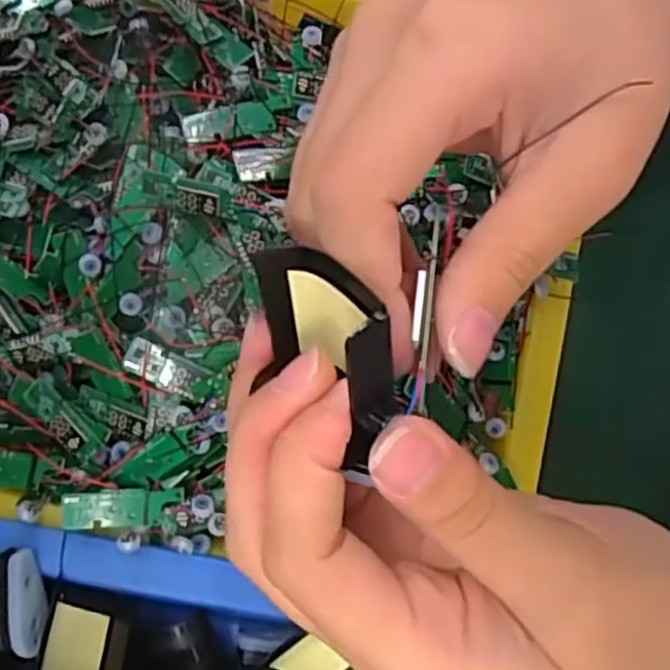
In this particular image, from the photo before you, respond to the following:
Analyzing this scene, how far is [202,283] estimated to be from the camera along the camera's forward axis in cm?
25.3

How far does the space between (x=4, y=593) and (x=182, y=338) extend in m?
0.105

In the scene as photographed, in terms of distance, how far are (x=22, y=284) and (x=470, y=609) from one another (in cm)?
19.7

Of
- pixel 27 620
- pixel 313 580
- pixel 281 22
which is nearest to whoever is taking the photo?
pixel 313 580

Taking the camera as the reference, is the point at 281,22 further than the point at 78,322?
Yes

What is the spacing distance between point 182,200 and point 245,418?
125 millimetres

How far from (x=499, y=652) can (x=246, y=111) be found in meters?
0.201

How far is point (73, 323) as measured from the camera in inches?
10.14

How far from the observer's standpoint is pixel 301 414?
13.8 cm

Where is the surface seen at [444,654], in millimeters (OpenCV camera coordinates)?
(19, 58, 135)

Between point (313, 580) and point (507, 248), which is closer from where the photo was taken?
point (313, 580)

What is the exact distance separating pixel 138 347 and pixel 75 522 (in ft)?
0.218

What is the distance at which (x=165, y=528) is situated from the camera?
0.259m

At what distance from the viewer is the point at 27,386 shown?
0.256m

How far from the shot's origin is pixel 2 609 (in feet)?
0.757

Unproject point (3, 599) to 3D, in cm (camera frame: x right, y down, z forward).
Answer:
(-11.2, 8.9, 23.1)

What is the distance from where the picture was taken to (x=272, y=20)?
0.303m

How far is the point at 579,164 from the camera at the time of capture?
155 millimetres

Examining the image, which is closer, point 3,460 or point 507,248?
point 507,248

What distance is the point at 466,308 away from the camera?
15.1 centimetres

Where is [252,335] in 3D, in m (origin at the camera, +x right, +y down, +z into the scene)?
(-0.019, 0.000, 0.160)

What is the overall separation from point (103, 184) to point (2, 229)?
4.4cm

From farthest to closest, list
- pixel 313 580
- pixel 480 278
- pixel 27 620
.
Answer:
pixel 27 620
pixel 480 278
pixel 313 580
